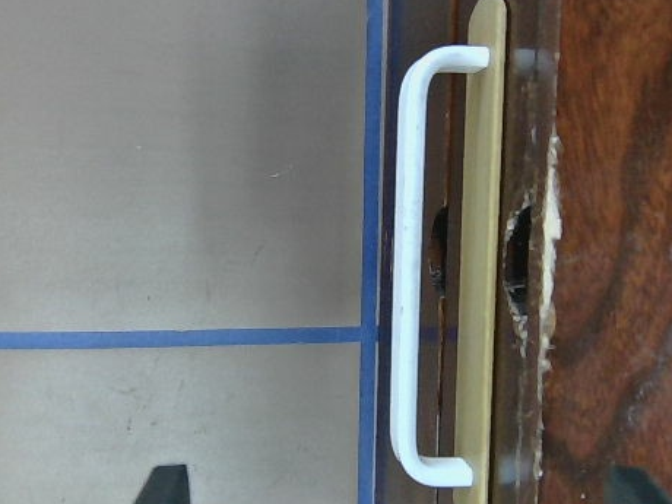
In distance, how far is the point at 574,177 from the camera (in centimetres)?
21.7

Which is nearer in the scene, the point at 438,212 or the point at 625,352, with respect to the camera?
the point at 625,352

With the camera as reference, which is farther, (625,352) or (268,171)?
(268,171)

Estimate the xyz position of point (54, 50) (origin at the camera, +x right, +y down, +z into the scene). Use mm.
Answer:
(-159, -114, 387)

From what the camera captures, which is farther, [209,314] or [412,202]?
[209,314]

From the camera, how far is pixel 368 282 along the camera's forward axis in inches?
16.89

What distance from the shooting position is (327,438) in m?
0.435

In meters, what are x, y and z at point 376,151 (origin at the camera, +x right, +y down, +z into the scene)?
(0.025, -0.062, 0.421)

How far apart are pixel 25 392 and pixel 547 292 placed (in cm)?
31.7

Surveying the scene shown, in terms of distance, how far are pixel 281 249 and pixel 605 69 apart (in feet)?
0.793

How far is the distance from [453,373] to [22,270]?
0.257 meters

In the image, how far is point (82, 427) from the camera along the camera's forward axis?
0.408m

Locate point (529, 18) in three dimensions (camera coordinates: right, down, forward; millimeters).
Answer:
(65, -79, 232)

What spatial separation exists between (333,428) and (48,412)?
6.81 inches

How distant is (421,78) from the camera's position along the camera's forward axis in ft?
0.847

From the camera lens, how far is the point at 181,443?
419 millimetres

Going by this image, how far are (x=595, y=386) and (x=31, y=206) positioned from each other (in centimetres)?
31.8

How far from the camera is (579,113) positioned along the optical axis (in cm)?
21.5

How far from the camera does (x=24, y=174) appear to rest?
1.281ft

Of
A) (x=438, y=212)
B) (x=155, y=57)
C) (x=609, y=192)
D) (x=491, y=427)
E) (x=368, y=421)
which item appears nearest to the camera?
(x=609, y=192)

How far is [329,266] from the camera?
1.392 ft

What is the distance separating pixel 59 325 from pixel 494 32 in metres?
0.294

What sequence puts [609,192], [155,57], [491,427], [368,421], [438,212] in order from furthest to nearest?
[368,421] → [155,57] → [438,212] → [491,427] → [609,192]
